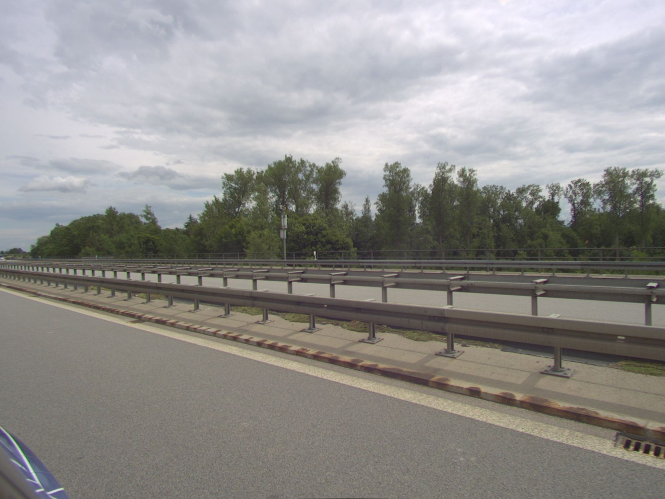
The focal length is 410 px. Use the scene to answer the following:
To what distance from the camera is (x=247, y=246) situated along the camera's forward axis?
71.3m

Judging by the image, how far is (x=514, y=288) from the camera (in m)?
6.31

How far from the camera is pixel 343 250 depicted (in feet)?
246

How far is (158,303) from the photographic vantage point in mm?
11172

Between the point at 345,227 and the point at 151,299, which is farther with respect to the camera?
the point at 345,227

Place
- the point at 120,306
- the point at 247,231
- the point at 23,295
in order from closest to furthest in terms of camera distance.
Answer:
the point at 120,306
the point at 23,295
the point at 247,231

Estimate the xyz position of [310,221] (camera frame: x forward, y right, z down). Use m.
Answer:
(75.45, -3.85, -4.99)

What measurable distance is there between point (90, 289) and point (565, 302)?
15.8 meters

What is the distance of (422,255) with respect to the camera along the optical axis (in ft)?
76.1

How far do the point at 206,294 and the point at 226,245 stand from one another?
6816cm

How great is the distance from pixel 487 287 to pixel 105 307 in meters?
10.1

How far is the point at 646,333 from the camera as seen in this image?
366 centimetres

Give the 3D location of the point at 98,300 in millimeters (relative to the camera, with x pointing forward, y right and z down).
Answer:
(12871, -7056, 1508)

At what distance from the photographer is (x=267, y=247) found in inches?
2399

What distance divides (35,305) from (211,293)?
7.70 metres

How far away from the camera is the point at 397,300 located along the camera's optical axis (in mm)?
8997

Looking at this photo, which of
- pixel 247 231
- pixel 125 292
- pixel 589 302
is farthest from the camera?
pixel 247 231

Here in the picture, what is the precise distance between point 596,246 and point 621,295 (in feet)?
46.3

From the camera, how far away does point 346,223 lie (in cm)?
7962

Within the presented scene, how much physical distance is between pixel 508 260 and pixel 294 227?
56.1 metres

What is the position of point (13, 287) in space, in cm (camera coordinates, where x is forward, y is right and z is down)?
(2009, -1486, 173)

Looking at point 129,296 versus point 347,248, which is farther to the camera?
point 347,248

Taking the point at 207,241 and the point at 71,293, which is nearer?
the point at 71,293
